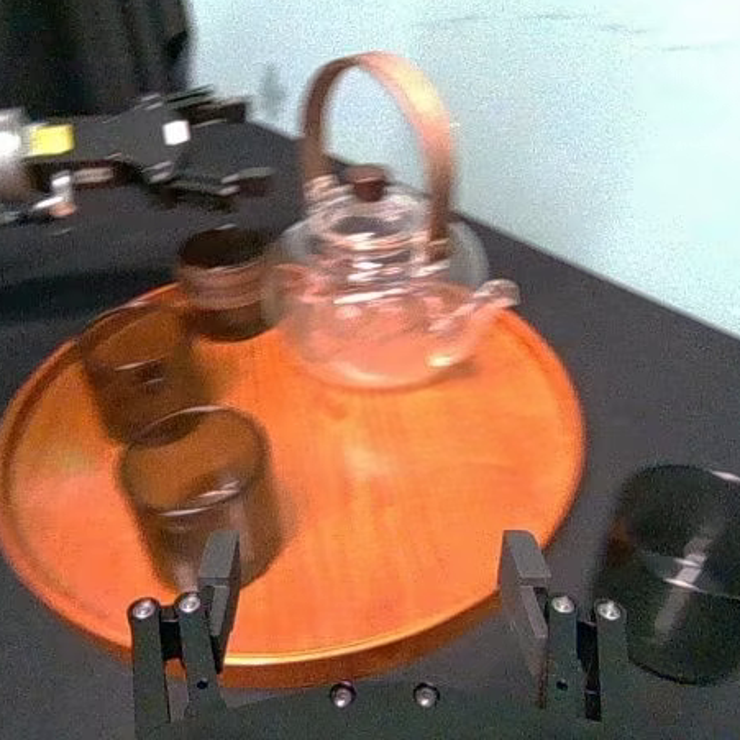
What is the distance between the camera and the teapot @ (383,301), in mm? 373 mm
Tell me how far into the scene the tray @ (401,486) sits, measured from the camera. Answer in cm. 34.2 cm
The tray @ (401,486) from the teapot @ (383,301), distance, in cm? 10.6 cm
